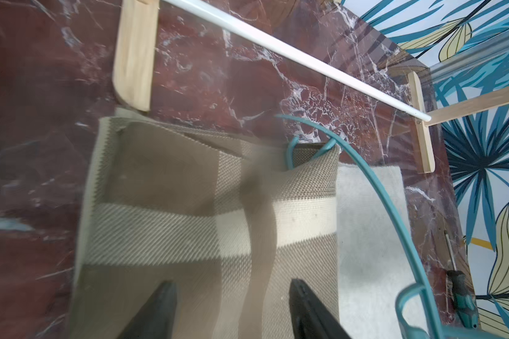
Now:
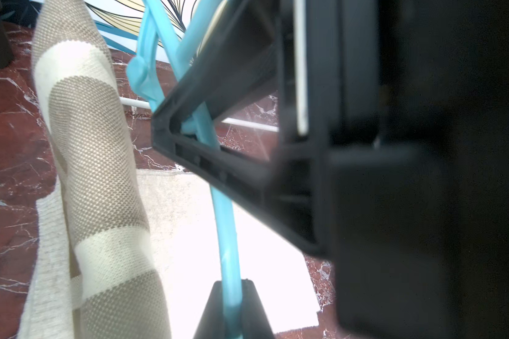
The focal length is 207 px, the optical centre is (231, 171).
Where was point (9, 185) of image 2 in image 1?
[29, 183]
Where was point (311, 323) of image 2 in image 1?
out of view
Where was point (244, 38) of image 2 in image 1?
out of view
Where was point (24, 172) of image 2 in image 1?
[56, 155]
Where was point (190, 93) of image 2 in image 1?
moved
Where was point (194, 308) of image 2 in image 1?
out of view
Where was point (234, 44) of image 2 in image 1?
out of view
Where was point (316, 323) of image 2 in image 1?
out of view
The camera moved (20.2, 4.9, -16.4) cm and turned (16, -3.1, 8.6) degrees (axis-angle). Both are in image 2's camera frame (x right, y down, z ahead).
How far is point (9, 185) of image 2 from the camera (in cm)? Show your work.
In image 1: (29, 183)
Lens distortion: small
Corrected for the turn = (29, 183) rotated by (-16, 3.1, -8.6) degrees = (44, 272)
Parallax in y = 272 - 185 = 87 px
Pixels from centre = 272 - 171 = 101 px
Depth = (focal length · move down - pixels from centre · move ahead) / parallax = (207 · 4.9 - 101 · (-16.4)) / 87 = (1014.3 - (-1656.4)) / 87 = 2670.7 / 87 = 30.7 cm
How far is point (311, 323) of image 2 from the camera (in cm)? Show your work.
In image 1: out of view, so can't triangulate
Depth ≈ 38.2 cm
